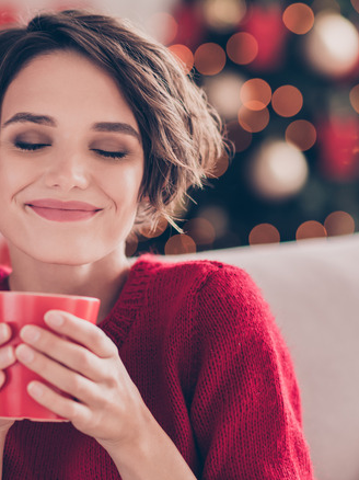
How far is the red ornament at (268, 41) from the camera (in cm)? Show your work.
Edge pixels: (264, 6), (264, 70)
Actual size ≈ 24.2 cm
Size in pixels = 70 − 6 = 64 px
Focal length ≈ 750 px
Depth = focal length × actual size / size in pixels = 750 × 24.2 / 64 = 283.6 cm
